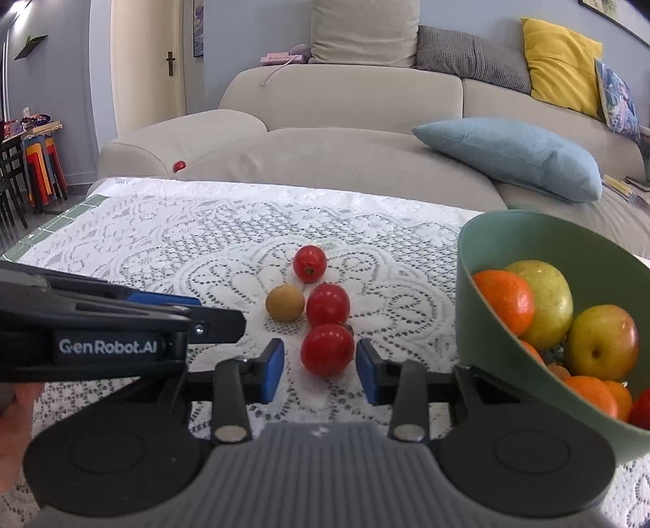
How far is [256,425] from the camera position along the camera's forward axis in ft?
0.48

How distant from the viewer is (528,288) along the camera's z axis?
0.449ft

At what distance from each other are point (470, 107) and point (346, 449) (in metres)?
1.21

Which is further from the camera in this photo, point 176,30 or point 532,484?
point 176,30

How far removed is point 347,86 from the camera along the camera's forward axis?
98.9 centimetres

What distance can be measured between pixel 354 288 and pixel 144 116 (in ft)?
8.85

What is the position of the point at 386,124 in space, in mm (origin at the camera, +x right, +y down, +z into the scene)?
(238, -538, 986)

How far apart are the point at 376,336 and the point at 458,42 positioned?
4.131 feet

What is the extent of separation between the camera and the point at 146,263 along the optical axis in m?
0.28

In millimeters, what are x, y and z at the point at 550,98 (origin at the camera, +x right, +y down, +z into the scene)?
(901, -690, 782)

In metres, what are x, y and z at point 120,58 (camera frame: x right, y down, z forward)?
(-1.532, -1.645, 1.493)

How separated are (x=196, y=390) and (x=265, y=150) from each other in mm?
646

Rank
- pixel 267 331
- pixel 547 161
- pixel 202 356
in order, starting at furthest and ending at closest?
pixel 547 161 > pixel 267 331 > pixel 202 356

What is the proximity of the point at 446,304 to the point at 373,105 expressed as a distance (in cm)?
98.9

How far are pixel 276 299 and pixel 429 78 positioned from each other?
111.9cm

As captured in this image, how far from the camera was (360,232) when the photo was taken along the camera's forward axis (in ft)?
1.09

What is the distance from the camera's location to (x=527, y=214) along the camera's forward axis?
0.623 feet

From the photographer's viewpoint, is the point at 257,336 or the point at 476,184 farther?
the point at 476,184

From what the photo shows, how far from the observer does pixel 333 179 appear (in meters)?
0.50

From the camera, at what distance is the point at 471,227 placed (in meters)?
0.17

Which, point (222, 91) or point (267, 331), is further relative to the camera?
point (222, 91)

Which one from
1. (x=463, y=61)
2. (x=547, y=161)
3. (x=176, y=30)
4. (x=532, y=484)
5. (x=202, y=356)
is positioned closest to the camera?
(x=532, y=484)

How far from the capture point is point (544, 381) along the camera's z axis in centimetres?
7.7
